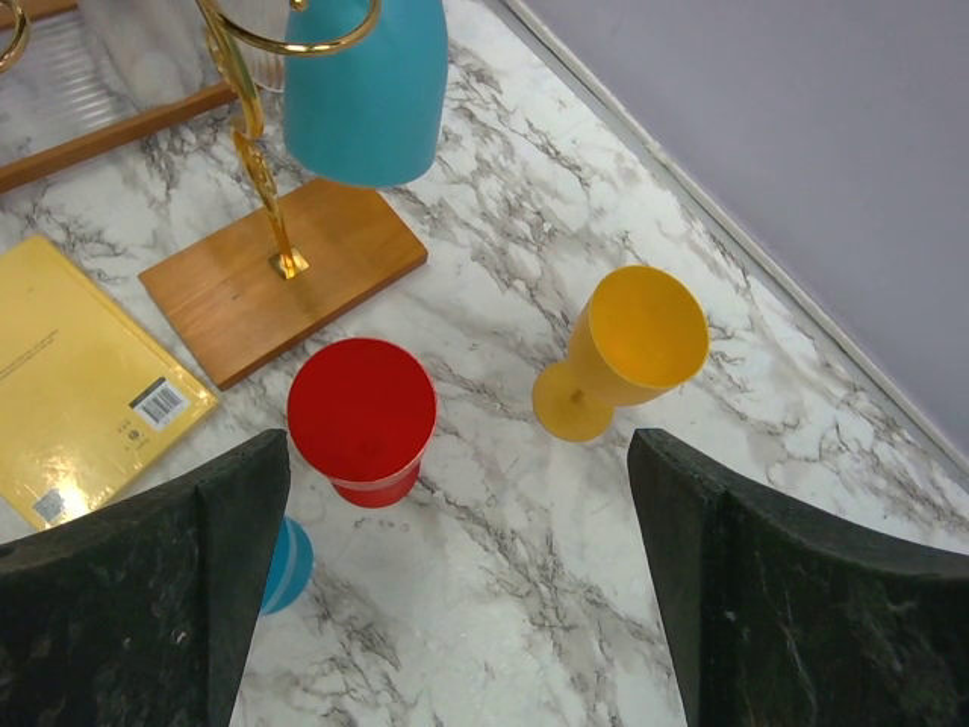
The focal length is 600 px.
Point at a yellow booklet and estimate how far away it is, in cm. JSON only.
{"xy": [67, 377], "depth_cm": 45.3}
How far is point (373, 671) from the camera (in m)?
0.432
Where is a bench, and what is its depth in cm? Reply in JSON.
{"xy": [514, 577], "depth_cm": 47.1}
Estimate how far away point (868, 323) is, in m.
0.592
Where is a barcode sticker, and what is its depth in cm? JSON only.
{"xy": [158, 402], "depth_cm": 45.9}
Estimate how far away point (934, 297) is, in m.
0.525
